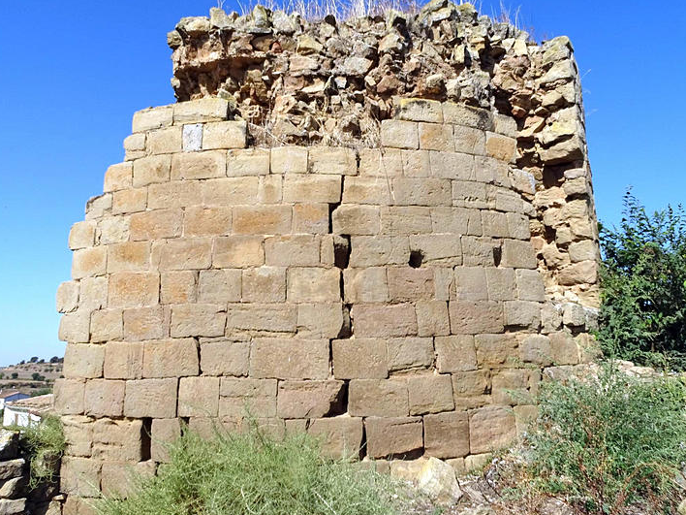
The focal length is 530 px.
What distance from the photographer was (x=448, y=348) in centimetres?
482

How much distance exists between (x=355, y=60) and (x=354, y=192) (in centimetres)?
173

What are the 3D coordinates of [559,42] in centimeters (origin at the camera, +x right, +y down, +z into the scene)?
(263, -262, 643)

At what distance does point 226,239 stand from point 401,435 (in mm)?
2346

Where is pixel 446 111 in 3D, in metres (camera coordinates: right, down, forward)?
(1.06, -1.50, 5.41)

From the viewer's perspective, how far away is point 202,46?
6.06 metres

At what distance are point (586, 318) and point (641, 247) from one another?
167 centimetres

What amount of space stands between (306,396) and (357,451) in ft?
2.01

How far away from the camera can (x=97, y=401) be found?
4.83 m

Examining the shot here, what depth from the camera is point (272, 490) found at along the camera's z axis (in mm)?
3527

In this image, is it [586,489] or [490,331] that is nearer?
[586,489]

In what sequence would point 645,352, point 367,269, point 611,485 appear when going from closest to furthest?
point 611,485
point 367,269
point 645,352

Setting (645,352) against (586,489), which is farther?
(645,352)

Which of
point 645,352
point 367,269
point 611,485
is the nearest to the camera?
point 611,485

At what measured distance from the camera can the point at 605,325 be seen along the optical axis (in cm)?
599

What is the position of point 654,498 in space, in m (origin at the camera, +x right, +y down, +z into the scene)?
(2.29, 1.77, 3.95)

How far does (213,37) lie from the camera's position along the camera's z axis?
5998 millimetres

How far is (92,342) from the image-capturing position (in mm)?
4992

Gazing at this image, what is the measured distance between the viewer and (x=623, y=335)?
595 centimetres

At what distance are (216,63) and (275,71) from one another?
0.72 metres

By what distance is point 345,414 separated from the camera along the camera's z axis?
4.58m

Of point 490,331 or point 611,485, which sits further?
point 490,331

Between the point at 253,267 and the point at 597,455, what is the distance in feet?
10.4
